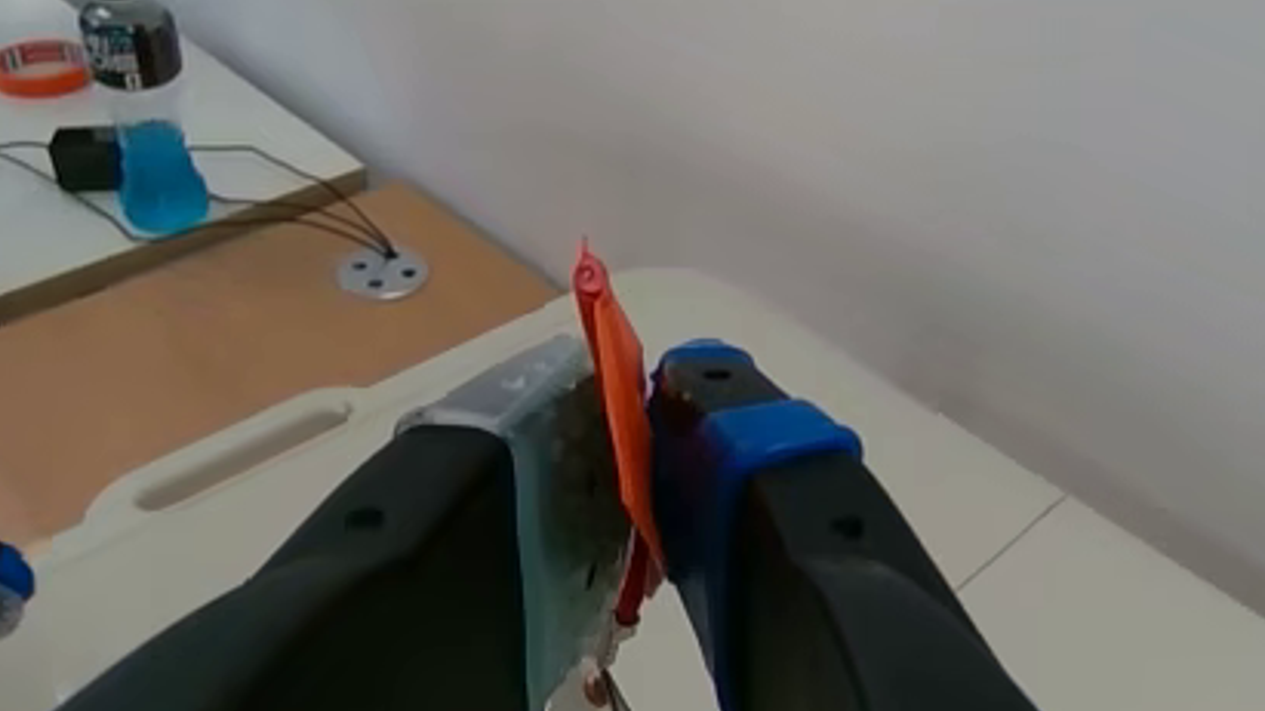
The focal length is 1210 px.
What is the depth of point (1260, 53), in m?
0.565
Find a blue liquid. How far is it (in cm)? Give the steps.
Pixel: (164, 195)
Edge pixels: (164, 121), (164, 232)
Size in the image = 232 - 121 = 111 px
Real size ≈ 9.4 cm
Depth = focal length · real size / size in the image = 1210 · 9.4 / 111 = 102.5 cm
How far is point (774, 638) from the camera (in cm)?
9.4
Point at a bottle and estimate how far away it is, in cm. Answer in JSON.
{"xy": [130, 32], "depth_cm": 91.5}
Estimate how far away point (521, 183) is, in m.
1.020
